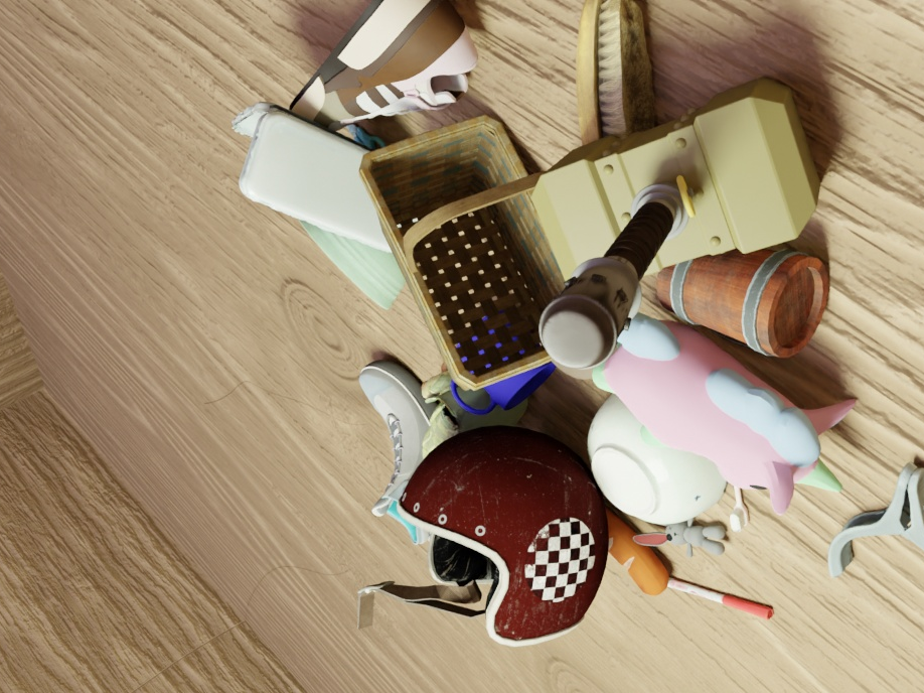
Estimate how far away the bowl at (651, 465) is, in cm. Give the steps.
Edges: (591, 420), (714, 505)
Physical size ≈ 15.1 cm
Apparent size = √((714 - 591)² + (505 - 420)²) = 150 px
Focal length ≈ 920 px
Distance = focal length × physical size / apparent size = 920 × 15.1 / 150 = 92.6 cm
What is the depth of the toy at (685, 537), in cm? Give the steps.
Edges: (633, 539), (724, 538)
Physical size ≈ 9.7 cm
Apparent size = √((724 - 633)² + (539 - 538)²) = 91 px
Distance = focal length × physical size / apparent size = 920 × 9.7 / 91 = 98.1 cm
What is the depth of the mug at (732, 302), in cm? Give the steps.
Edges: (663, 269), (816, 330)
Physical size ≈ 13.3 cm
Apparent size = √((816 - 663)² + (330 - 269)²) = 165 px
Distance = focal length × physical size / apparent size = 920 × 13.3 / 165 = 74.2 cm
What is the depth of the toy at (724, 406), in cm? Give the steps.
Edges: (618, 348), (815, 469)
Physical size ≈ 19.5 cm
Apparent size = √((815 - 618)² + (469 - 348)²) = 231 px
Distance = focal length × physical size / apparent size = 920 × 19.5 / 231 = 77.7 cm
